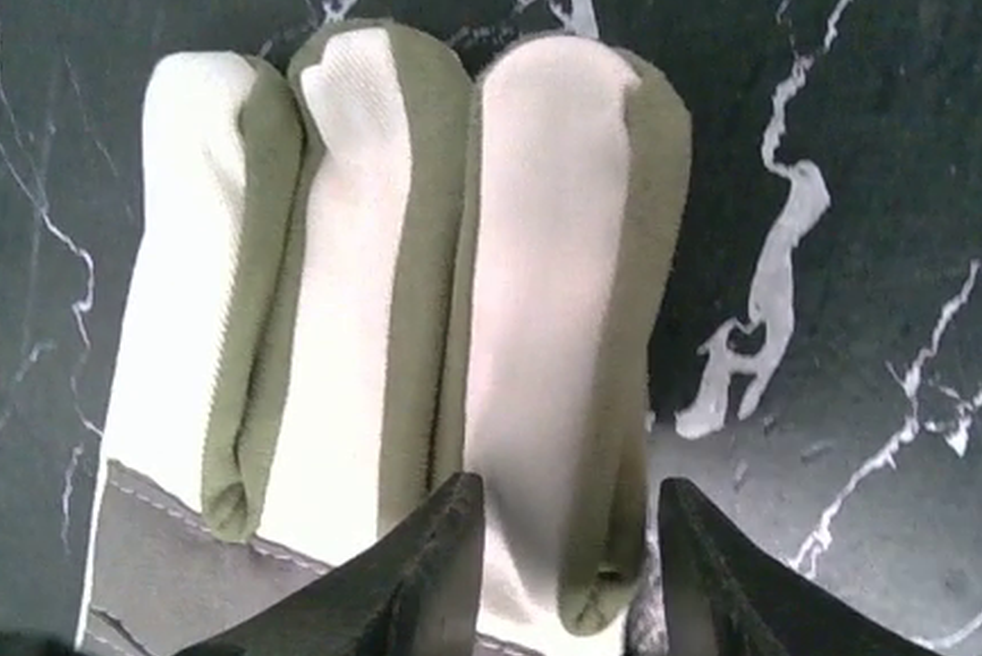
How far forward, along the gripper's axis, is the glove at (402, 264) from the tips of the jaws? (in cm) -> 2.0 cm.
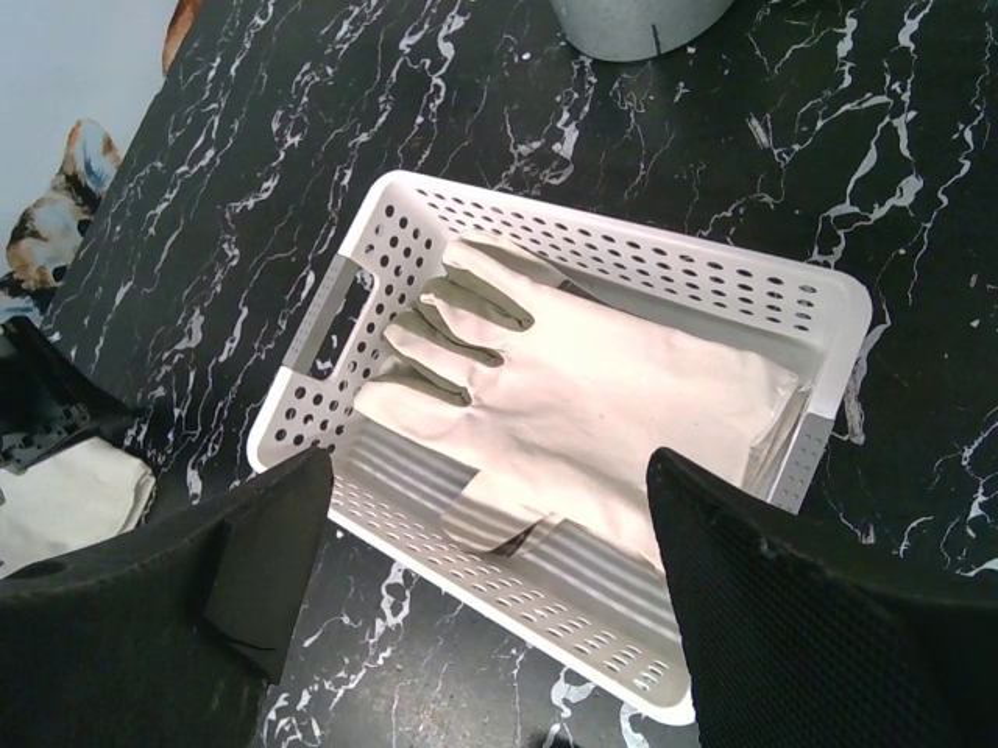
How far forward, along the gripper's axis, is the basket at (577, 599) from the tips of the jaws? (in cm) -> 5.1 cm.
